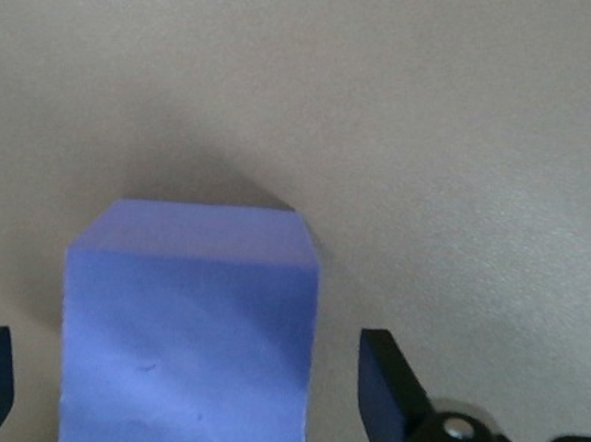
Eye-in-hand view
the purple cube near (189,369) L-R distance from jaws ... 0.1 inches to the right
